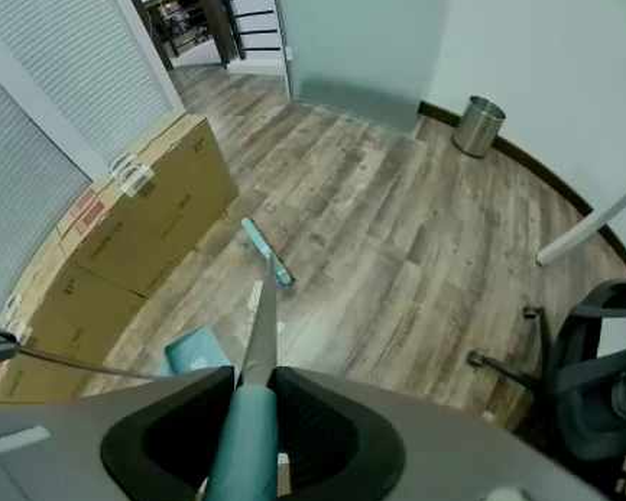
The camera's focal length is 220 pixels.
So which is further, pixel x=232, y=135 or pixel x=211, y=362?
pixel x=232, y=135
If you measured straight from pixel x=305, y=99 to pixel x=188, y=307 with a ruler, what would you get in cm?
~162.0 centimetres
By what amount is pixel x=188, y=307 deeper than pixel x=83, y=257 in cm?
~35.3 centimetres
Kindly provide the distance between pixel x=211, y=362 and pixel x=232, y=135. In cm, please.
~138.4 centimetres
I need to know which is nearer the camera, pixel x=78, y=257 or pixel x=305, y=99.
pixel x=78, y=257
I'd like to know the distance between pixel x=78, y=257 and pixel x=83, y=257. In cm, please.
~1.4 centimetres
